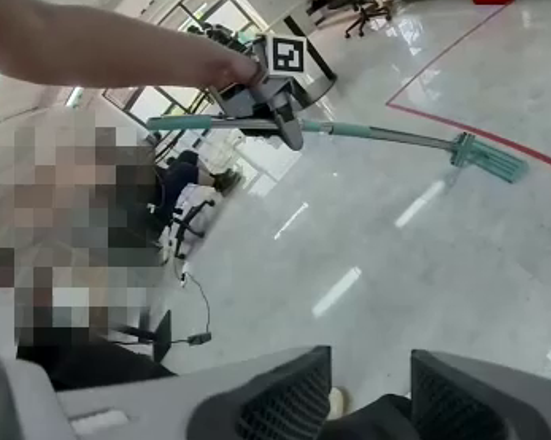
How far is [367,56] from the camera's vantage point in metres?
1.76

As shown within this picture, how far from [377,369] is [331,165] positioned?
1.04 metres

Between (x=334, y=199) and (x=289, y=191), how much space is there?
0.41 meters

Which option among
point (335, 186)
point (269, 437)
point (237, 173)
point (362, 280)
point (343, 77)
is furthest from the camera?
point (237, 173)

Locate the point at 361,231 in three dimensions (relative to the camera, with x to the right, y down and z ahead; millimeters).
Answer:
(339, 43, 920)

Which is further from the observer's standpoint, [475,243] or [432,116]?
[432,116]

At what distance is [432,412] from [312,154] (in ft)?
5.07

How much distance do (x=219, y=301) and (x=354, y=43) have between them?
2.67 metres

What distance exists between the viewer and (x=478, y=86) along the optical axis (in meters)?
0.78

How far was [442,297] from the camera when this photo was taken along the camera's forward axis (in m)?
0.55

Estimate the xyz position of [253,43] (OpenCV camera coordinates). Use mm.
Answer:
(-53, -277, 356)

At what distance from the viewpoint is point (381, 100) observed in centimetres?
127.1

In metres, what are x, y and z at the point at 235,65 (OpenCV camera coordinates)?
(-0.071, -0.226, 0.346)

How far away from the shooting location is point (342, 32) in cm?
272.0

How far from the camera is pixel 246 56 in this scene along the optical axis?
35.6cm

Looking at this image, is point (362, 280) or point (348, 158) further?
point (348, 158)

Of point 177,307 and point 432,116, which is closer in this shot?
point 432,116

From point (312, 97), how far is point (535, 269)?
6.717 ft

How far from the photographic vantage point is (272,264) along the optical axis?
127.6 centimetres

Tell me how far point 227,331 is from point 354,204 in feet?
3.23

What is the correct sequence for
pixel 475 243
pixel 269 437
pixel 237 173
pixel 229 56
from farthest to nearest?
pixel 237 173, pixel 475 243, pixel 229 56, pixel 269 437

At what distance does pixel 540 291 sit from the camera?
0.34 meters

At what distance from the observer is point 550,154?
0.43 metres
